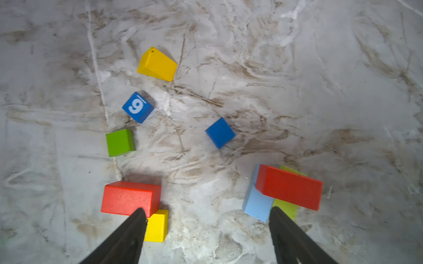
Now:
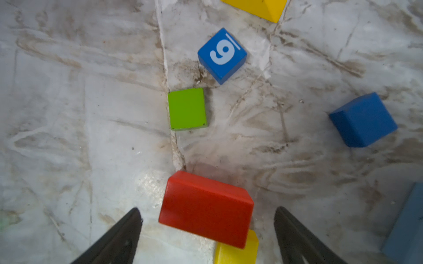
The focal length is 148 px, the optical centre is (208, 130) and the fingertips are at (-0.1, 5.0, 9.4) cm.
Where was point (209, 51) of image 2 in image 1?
[128, 106]
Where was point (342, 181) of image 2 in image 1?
[217, 170]
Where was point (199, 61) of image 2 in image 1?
[125, 111]
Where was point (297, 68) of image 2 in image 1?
[186, 107]
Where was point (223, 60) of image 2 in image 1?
[137, 110]
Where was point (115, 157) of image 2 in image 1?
[78, 179]
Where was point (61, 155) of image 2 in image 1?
[42, 184]
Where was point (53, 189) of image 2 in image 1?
[37, 208]
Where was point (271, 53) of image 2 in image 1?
[170, 100]
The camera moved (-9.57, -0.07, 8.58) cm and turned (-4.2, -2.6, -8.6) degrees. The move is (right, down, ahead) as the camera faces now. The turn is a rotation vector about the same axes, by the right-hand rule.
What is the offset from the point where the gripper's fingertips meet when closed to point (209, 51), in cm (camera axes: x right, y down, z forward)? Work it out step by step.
Same point in image 1: (128, 106)
Lens distortion: small
Without the rotation = (128, 106) rotated by (4.2, 2.6, 8.6) degrees = (140, 84)
Parallax in x = 140 - 209 = -69 px
Pixels from centre = 140 - 208 = -68 px
Depth = (focal length * move right - pixels from centre * move ahead) / parallax = (148 * (-9.57) - (-68) * 8.58) / (-69) = (-1416.36 - (-583.44)) / (-69) = -832.92 / (-69) = 12.1 cm
Right of the camera: about 0.1 cm
Down from the camera: about -6.1 cm
From the fingertips = (right, down, depth) - fingertips = (0.1, -6.1, 12.1) - (-0.1, 5.0, 9.4) = (0.2, -11.1, 2.7) cm
Between the fingers? no
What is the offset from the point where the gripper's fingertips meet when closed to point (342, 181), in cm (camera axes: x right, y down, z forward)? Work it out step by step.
Same point in image 1: (217, 170)
Lens distortion: small
Without the rotation = (217, 170) rotated by (4.2, 2.6, 8.6) degrees = (218, 160)
Parallax in x = 218 - 342 = -124 px
Pixels from centre = 218 - 208 = 10 px
Depth = (focal length * move right - pixels from centre * move ahead) / parallax = (148 * (-9.57) - 10 * 8.58) / (-124) = (-1416.36 - 85.8) / (-124) = -1502.16 / (-124) = 12.1 cm
Right of the camera: about 11.0 cm
Down from the camera: about 3.9 cm
From the fingertips = (right, down, depth) - fingertips = (11.0, 3.9, 12.1) - (-0.1, 5.0, 9.4) = (11.1, -1.1, 2.7) cm
Between the fingers? no
